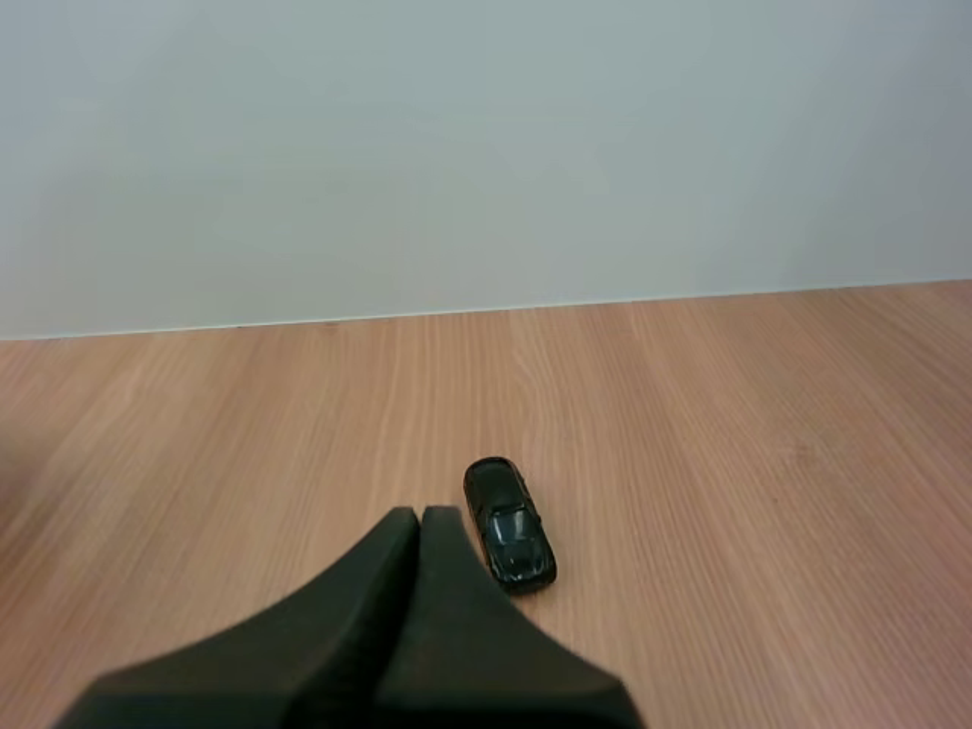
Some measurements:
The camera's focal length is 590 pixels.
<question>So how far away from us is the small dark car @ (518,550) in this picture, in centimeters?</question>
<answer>24.4 cm</answer>
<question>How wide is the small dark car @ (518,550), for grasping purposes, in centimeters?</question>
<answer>2.8 cm</answer>
